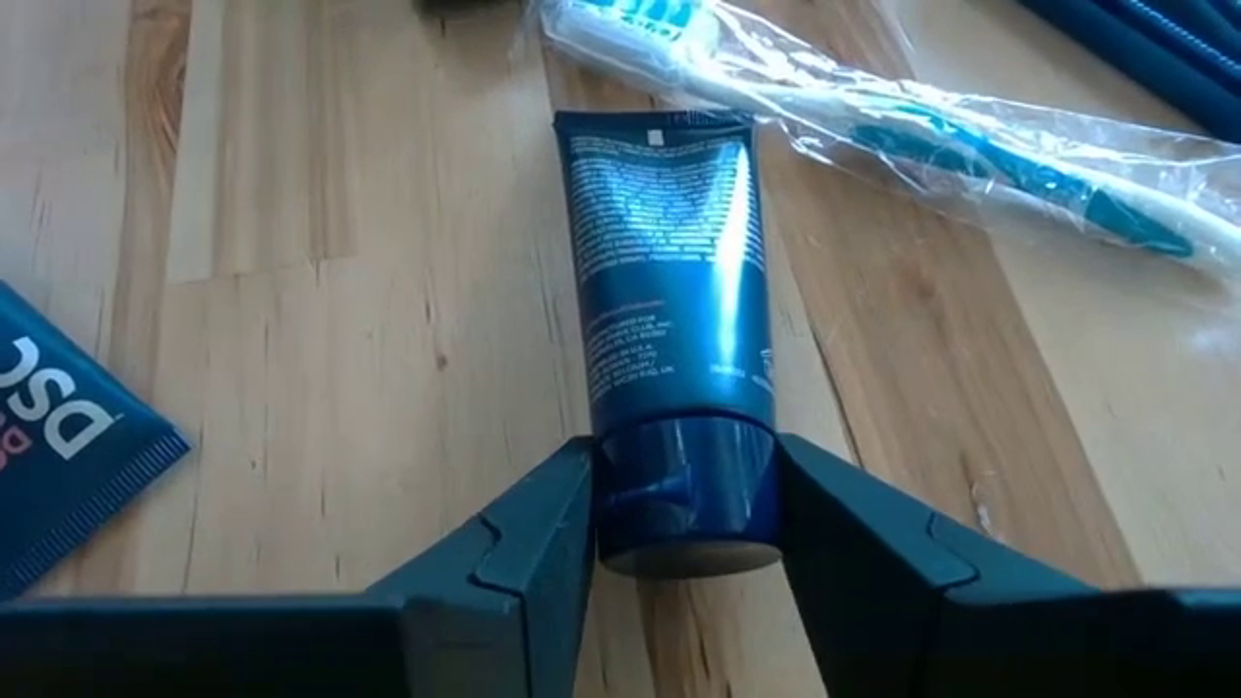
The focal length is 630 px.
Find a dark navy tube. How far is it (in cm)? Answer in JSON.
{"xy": [668, 231], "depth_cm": 11.2}
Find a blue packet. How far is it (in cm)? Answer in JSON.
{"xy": [57, 446], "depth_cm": 11.1}
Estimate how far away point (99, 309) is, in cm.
13.0
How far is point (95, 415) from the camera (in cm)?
11.3
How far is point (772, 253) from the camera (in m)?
0.132
